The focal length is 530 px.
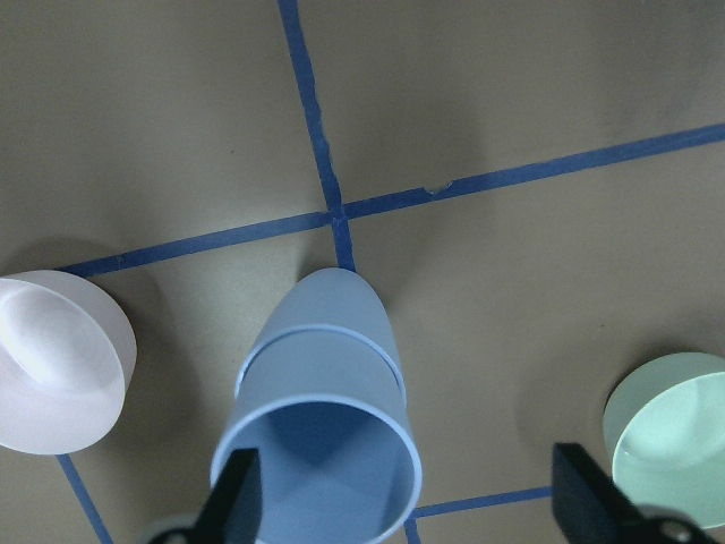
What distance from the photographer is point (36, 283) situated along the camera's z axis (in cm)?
28.8

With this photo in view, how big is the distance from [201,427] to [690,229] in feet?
1.131

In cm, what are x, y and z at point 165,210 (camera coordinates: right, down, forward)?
(-12.0, -3.7, 31.7)

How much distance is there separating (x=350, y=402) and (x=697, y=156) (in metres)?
0.253

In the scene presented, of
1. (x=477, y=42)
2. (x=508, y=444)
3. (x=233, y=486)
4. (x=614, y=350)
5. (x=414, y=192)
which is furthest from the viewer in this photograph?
(x=508, y=444)

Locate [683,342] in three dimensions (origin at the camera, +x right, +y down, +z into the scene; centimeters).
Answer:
(20.7, 4.6, 34.2)

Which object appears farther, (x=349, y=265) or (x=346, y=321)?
(x=349, y=265)

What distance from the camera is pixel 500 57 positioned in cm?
28.3

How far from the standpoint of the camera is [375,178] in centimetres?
30.8

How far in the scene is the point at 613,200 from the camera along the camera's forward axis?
309 mm

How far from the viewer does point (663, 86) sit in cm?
28.6

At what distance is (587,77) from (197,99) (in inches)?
8.44

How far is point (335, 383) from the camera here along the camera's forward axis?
187 millimetres

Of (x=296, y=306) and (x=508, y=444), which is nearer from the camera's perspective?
(x=296, y=306)

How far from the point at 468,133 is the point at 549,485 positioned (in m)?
0.263

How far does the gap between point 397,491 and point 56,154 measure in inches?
10.49

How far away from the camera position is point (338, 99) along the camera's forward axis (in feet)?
0.960

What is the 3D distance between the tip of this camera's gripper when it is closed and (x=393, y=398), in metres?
0.042

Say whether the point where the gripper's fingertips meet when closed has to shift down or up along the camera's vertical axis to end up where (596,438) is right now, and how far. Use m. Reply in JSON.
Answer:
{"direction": "down", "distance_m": 0.059}

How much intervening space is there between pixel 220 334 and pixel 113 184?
4.46 inches

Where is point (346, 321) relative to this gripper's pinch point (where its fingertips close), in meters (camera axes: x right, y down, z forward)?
(-0.020, -0.035, 0.079)

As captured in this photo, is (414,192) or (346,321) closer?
(346,321)

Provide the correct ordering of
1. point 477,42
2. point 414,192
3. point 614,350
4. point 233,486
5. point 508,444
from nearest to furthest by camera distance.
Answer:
1. point 233,486
2. point 477,42
3. point 414,192
4. point 614,350
5. point 508,444

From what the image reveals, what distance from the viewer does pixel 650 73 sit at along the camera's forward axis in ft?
0.931

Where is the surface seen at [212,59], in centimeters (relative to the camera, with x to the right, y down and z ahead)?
(-8.3, -11.6, 28.7)

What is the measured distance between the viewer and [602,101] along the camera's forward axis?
0.290 m

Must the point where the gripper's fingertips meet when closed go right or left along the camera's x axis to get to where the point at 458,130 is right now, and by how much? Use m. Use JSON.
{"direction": "right", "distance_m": 0.041}
